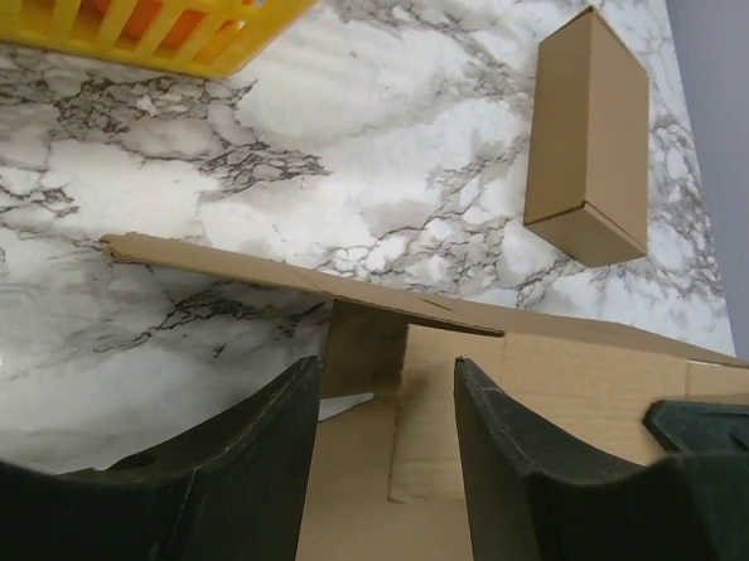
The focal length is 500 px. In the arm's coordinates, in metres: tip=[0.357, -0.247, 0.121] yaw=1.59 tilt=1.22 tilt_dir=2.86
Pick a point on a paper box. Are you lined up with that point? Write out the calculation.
Paper box: at (568, 378)
Spot straight below the gripper: (253, 390)
Gap right in the image ~ 0.079 m
Gap up in the image ~ 0.001 m
Image right, in the arm's axes = (cos(yaw), sin(yaw)) = (cos(1.59), sin(1.59)) = (-0.019, 1.000)
Image up, in the arm's axes = (-sin(yaw), cos(yaw)) = (-1.000, -0.019)
Move = gap right * image right + gap up * image up = 0.079 * (-0.019, 1.000) + 0.001 * (-1.000, -0.019) = (-0.003, 0.079) m
New position = tip + move = (0.357, -0.247) + (-0.003, 0.079) = (0.354, -0.168) m
Length of the move = sqrt((-0.003)**2 + 0.079**2) = 0.079 m
Lined up (within 0.02 m)? 0.079 >= 0.02, so no
